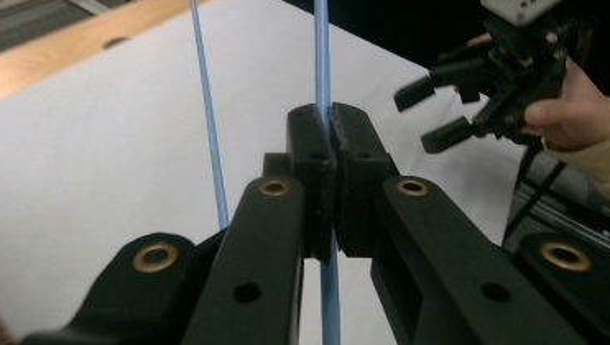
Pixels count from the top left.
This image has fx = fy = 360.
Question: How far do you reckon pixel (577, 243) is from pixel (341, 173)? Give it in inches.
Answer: 2.0

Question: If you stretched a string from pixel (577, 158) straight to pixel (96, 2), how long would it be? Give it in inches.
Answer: 75.4

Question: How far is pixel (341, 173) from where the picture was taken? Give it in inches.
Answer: 3.6

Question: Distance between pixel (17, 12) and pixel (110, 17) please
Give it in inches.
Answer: 56.7

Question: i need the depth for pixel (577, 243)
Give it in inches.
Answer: 2.6

